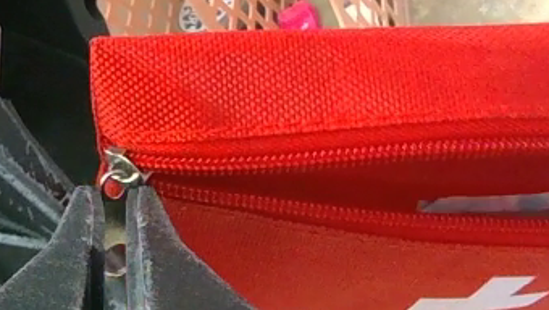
From where the picture was taken, point (x=383, y=286) is about 18.3 cm away.
The camera sees the red pouch seen at (x=460, y=92) at a depth of 15.3 cm.
The distance from the red pouch seen at (x=460, y=92) to point (x=475, y=189) is 2.3 cm.
Seen from the camera, point (x=120, y=47) lies at a depth of 14.4 cm.
From the lens, point (x=475, y=189) is about 16.3 cm away.
